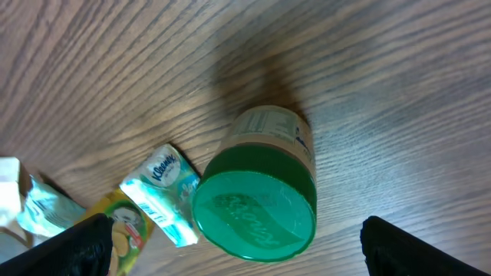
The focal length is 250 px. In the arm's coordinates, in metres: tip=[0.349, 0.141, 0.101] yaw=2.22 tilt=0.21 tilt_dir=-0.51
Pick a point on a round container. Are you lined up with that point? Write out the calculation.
Round container: pixel (255, 202)
Where the gripper would land: (253, 185)
Gap right in the image ≈ 0.002 m
Gap up in the image ≈ -0.011 m
Image right, in the arm's axes = (cos(yaw), sin(yaw)) = (cos(2.22), sin(2.22)) = (-0.605, 0.797)
Image up, in the arm's axes = (-sin(yaw), cos(yaw)) = (-0.797, -0.605)
Move = gap right × image right + gap up × image up = 0.002 × (-0.605, 0.797) + (-0.011) × (-0.797, -0.605) = (0.008, 0.008) m
Goal = tip + move = (0.349, 0.141) + (0.008, 0.008) = (0.357, 0.149) m
Distance to move = √(0.008² + 0.008²) = 0.011 m
Lined up (within 0.02 m)? 0.011 < 0.02, so yes
